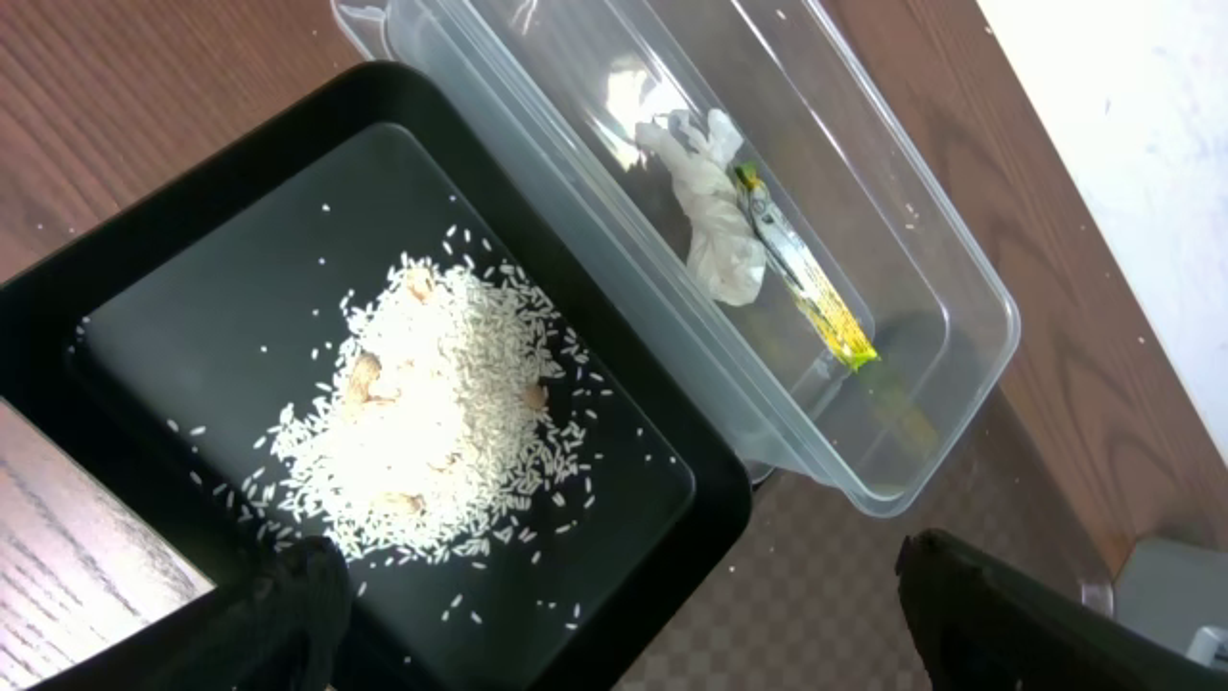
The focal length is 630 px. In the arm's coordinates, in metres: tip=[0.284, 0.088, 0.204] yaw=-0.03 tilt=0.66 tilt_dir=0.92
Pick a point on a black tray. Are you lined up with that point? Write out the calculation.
Black tray: at (198, 281)
Spot straight below the gripper: (429, 447)
Error right in the image ≈ -0.094 m
Error up in the image ≈ 0.071 m
Image right, in the arm's axes = (cos(yaw), sin(yaw)) = (cos(-0.03), sin(-0.03)) = (1.000, -0.030)
Image up, in the arm's axes = (-sin(yaw), cos(yaw)) = (0.030, 1.000)
Move = error right * image right + error up * image up = -0.094 * (1.000, -0.030) + 0.071 * (0.030, 1.000) = (-0.092, 0.074) m
Target = tip + move = (0.284, 0.088) + (-0.092, 0.074) = (0.192, 0.162) m
Length of the move = sqrt((-0.092)^2 + 0.074^2) = 0.118 m
Lined up (within 0.02 m)? 0.118 >= 0.02, so no
